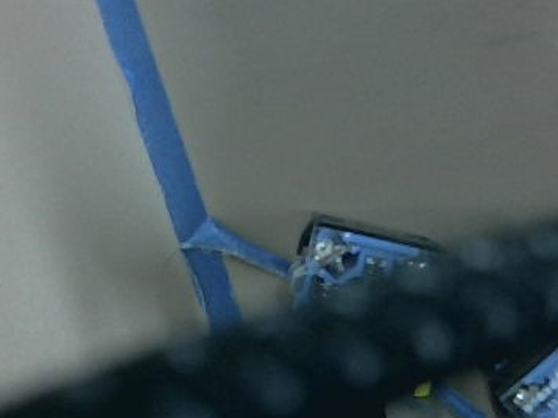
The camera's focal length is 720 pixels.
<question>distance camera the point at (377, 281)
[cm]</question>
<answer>18.5 cm</answer>
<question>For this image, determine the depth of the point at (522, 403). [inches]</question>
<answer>6.7 in</answer>
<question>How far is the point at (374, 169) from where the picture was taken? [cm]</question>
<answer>19.7 cm</answer>
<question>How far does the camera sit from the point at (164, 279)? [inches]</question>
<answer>8.0 in</answer>
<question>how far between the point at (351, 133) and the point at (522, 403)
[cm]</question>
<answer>8.2 cm</answer>
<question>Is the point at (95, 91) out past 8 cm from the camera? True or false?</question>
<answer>True</answer>
